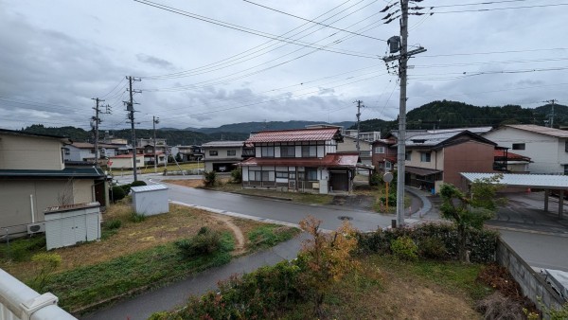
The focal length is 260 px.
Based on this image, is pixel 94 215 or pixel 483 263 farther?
pixel 94 215

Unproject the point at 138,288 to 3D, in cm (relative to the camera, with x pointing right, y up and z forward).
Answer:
(-527, -466, 938)

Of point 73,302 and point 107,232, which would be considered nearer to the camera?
point 73,302

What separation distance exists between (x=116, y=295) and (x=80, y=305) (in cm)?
97

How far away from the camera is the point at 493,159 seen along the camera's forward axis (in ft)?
94.0

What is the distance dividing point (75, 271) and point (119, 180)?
36.1m

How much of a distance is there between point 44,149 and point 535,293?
89.6 feet

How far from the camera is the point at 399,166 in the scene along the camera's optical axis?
13.4m

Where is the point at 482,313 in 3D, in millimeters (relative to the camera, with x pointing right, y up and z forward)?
(6293, -4881, 8203)

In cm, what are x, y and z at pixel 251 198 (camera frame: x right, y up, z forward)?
(-343, -402, 2714)

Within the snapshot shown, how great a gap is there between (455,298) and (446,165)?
72.2 feet

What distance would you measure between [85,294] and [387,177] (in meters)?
16.6

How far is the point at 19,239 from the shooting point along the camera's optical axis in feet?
47.5

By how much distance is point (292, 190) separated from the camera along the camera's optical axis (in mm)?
29859

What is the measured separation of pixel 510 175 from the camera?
19.9 m

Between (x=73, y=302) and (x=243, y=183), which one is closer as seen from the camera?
(x=73, y=302)

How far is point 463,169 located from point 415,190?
5.28m

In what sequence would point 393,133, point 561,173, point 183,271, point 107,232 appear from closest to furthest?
point 183,271, point 107,232, point 561,173, point 393,133

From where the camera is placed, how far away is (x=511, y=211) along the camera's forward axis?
20.4m

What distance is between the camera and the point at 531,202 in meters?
23.7

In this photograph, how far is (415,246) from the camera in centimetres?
1206

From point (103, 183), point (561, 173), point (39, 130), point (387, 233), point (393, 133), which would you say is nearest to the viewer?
point (387, 233)

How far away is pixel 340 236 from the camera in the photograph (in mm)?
7773
